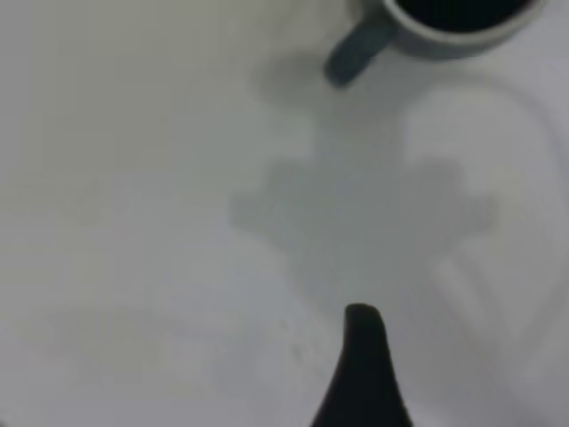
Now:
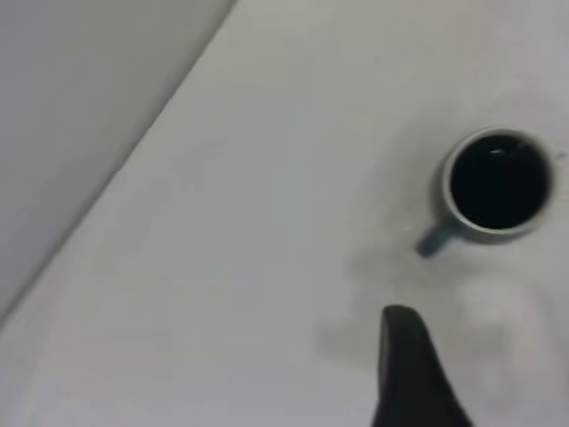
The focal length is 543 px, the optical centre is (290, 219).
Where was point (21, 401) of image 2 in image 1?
out of view
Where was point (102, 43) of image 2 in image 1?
out of view
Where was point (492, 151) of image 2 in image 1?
out of view
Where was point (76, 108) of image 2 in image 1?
out of view
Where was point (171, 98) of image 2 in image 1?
out of view
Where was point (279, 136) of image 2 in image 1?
out of view
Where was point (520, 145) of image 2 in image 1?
out of view
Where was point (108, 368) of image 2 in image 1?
[67, 29]
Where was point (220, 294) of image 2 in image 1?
out of view
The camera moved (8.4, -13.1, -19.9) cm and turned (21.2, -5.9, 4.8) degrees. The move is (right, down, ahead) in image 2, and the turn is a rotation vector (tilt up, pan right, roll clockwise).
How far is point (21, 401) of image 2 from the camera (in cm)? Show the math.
Same point in image 1: out of view, so can't triangulate
Estimated depth ≈ 60.2 cm
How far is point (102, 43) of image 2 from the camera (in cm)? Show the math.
Same point in image 1: out of view, so can't triangulate
Estimated depth ≈ 47.8 cm
